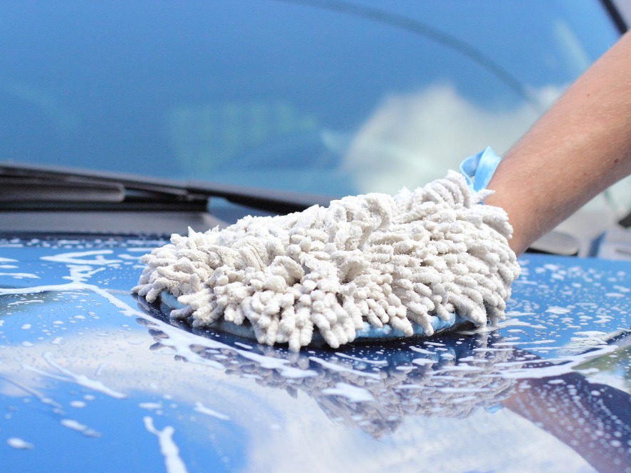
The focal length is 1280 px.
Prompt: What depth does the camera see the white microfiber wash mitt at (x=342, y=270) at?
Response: 72.4 cm.

